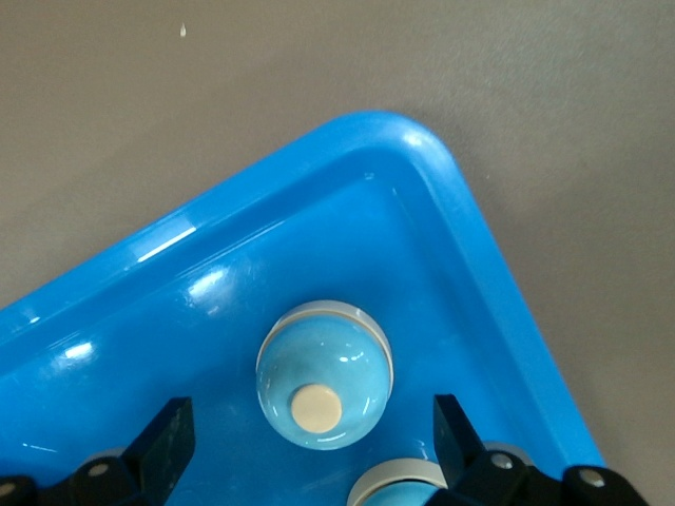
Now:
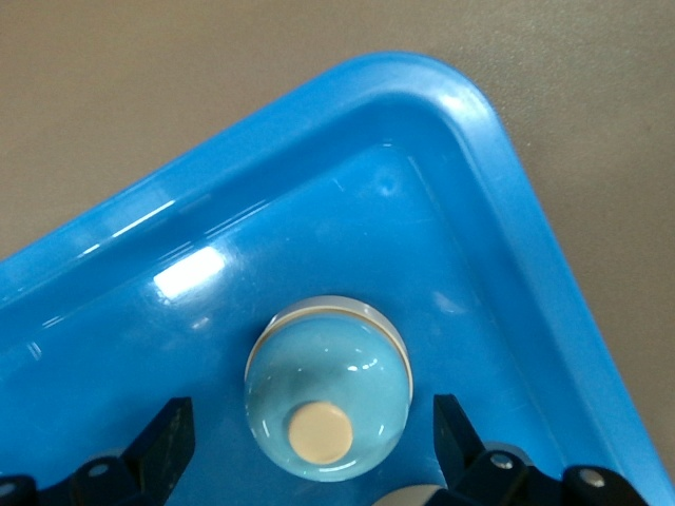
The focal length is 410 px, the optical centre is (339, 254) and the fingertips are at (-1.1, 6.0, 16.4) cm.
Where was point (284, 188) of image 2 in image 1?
[287, 213]
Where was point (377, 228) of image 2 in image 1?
[363, 245]
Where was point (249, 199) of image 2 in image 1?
[259, 223]
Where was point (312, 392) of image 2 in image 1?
[311, 377]
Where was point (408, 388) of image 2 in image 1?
[390, 375]
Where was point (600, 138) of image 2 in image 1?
[546, 172]
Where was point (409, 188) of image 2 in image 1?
[388, 212]
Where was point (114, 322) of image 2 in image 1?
[148, 322]
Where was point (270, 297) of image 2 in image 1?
[277, 301]
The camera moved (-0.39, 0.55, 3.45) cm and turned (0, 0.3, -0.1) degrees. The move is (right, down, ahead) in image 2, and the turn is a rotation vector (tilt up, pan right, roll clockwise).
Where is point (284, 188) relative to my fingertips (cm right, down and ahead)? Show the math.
Same point in image 1: (287, 213)
Lens distortion: small
Corrected for the turn = (287, 213) rotated by (0, -0.3, 0.1) degrees = (285, 213)
Parallax in y = 213 − 188 = 25 px
Pixels from centre = 213 − 254 = -41 px
Depth = (focal length × move down − pixels from centre × move ahead) / parallax = (410 × 0.55 − (-41) × 3.45) / 25 = (225.5 − (-141.45)) / 25 = 366.95 / 25 = 14.7 cm
Right of the camera = (x − centre x) × depth / focal length = (284 − 339) × 14.7 / 410 = -2.0 cm
Down from the camera = (y − centre y) × depth / focal length = (188 − 254) × 14.7 / 410 = -2.4 cm
From the fingertips = (right, down, depth) − fingertips = (-2.0, -2.4, 14.7) − (-1.1, 6.0, 16.4) = (-0.9, -8.4, -1.7) cm
Between the fingers? no
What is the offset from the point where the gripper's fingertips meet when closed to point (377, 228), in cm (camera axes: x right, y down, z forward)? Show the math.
Same point in image 1: (363, 245)
Lens distortion: small
Corrected for the turn = (363, 245) rotated by (0, -0.3, 0.1) degrees = (361, 245)
Parallax in y = 245 − 228 = 17 px
Pixels from centre = 245 − 254 = -9 px
Depth = (focal length × move down − pixels from centre × move ahead) / parallax = (410 × 0.55 − (-9) × 3.45) / 17 = (225.5 − (-31.05)) / 17 = 256.55 / 17 = 15.1 cm
Right of the camera = (x − centre x) × depth / focal length = (377 − 339) × 15.1 / 410 = 1.4 cm
Down from the camera = (y − centre y) × depth / focal length = (228 − 254) × 15.1 / 410 = -1.0 cm
From the fingertips = (right, down, depth) − fingertips = (1.4, -1.0, 15.1) − (-1.1, 6.0, 16.4) = (2.5, -7.0, -1.3) cm
Between the fingers? no
